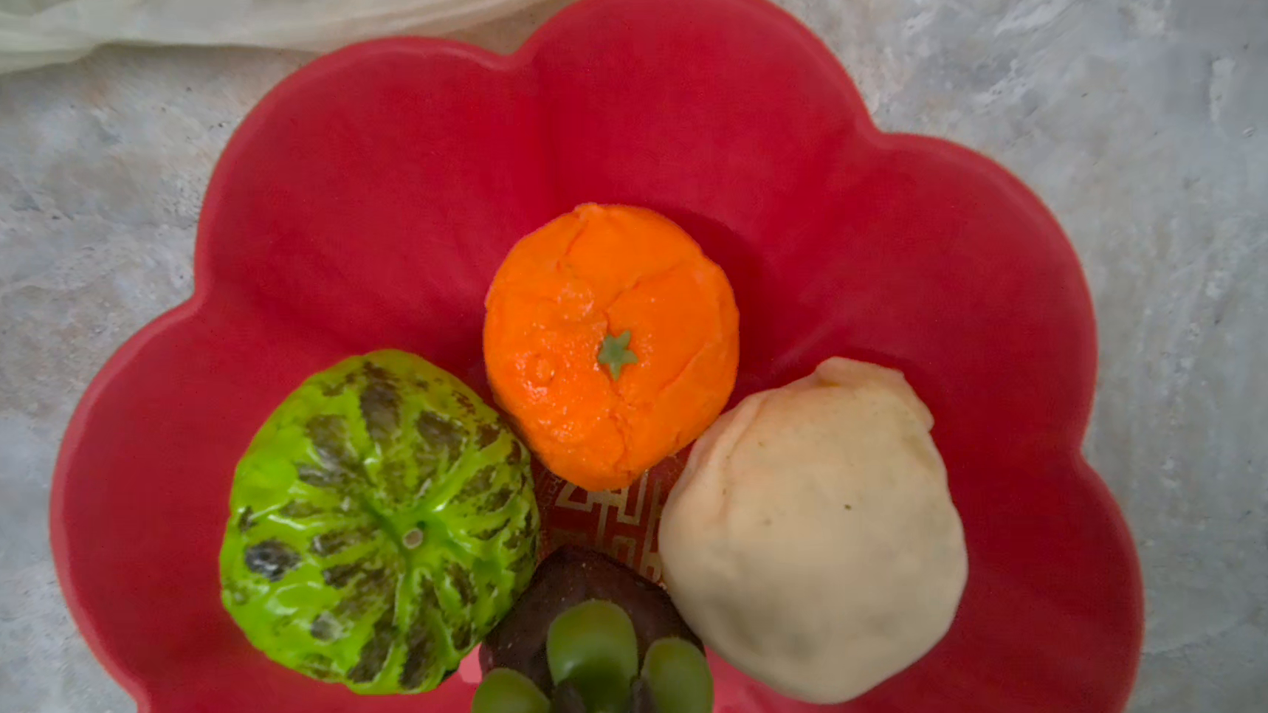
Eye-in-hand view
Measuring sideways from the green ball, which edge of the frame, right or left, could a ruler reach in the shortest distance? Format: JSON
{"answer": "left"}
If a vertical line is drawn on the image halfway between the cream bulb and the orange at pixel [610, 343], is the cream bulb to its left or right? Format: JSON
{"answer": "right"}
Which of the orange at pixel [610, 343] or the green ball does not have the other one to its right, from the camera's view? Format: JSON
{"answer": "the orange"}
